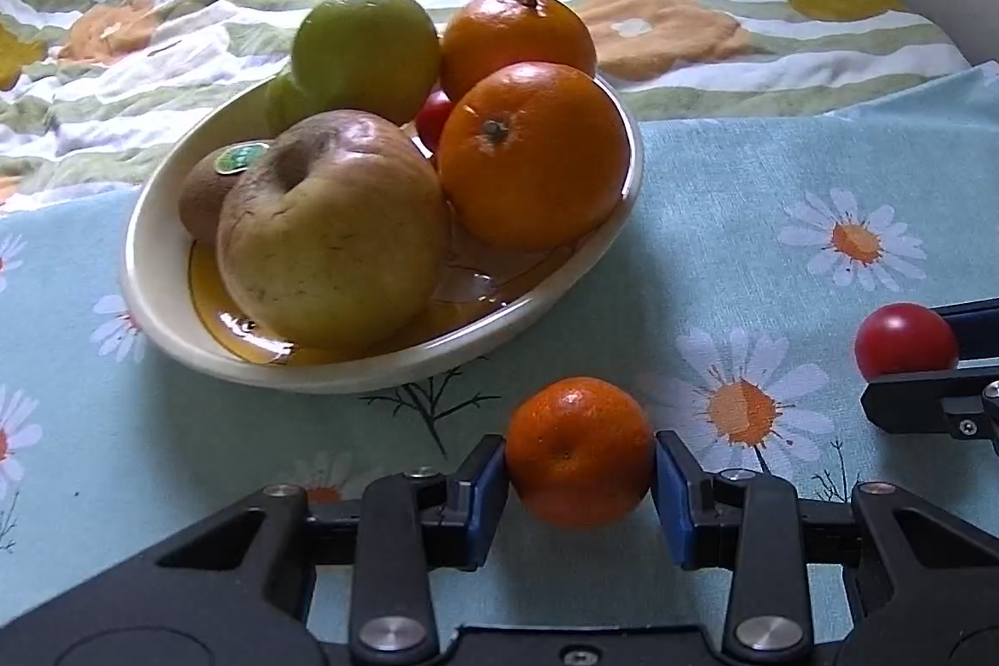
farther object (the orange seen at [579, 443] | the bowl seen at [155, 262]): The bowl
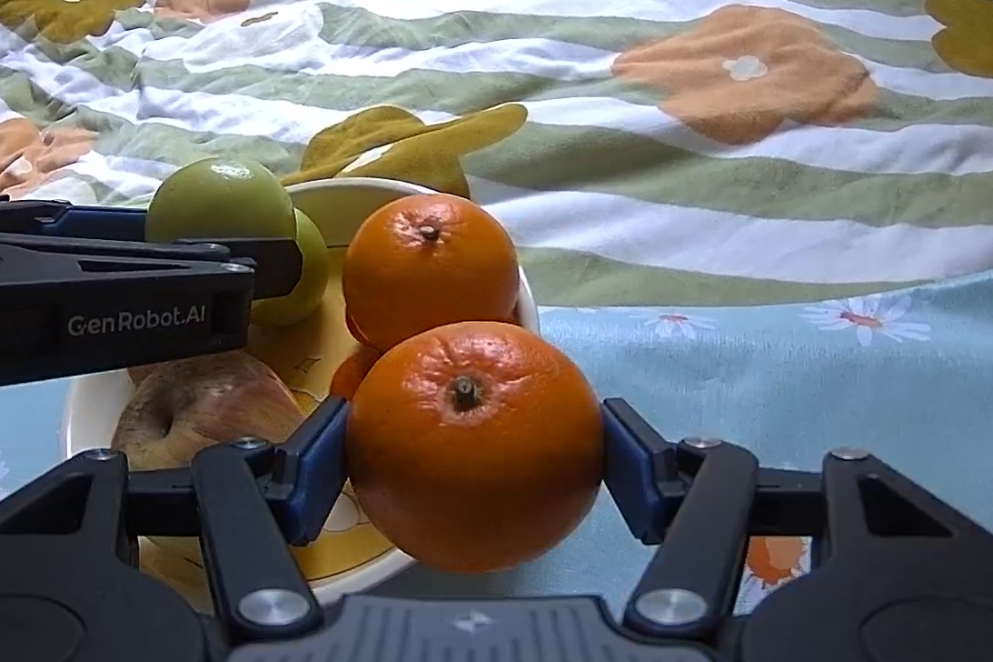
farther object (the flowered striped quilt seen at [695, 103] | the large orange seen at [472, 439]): The flowered striped quilt
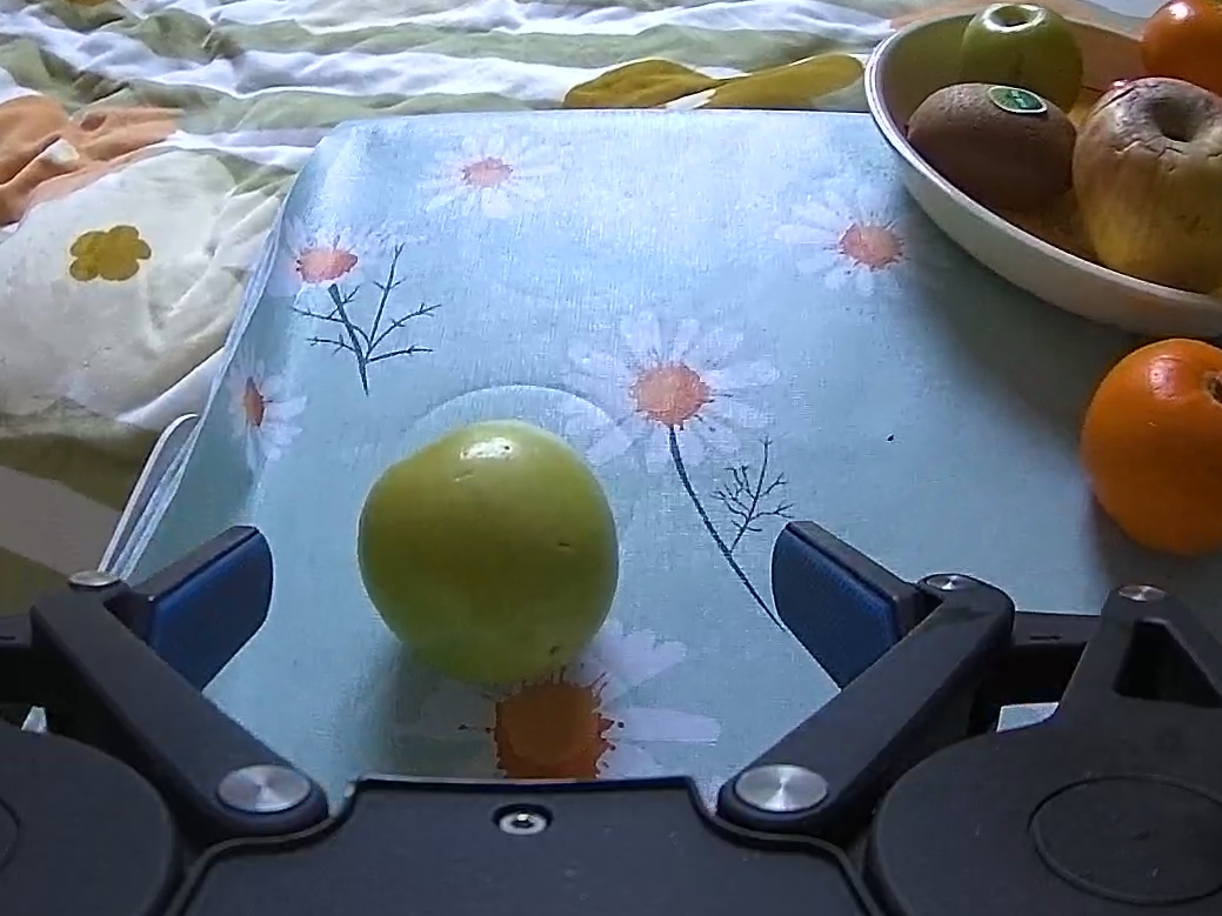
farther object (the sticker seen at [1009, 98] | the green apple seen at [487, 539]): The sticker
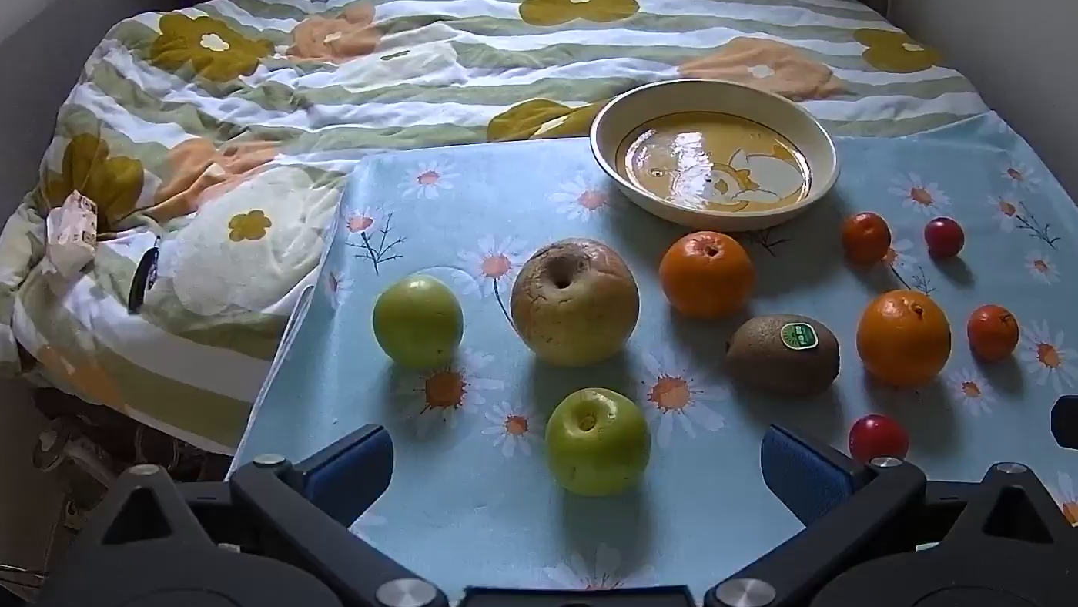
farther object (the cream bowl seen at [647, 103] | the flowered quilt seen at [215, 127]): The flowered quilt
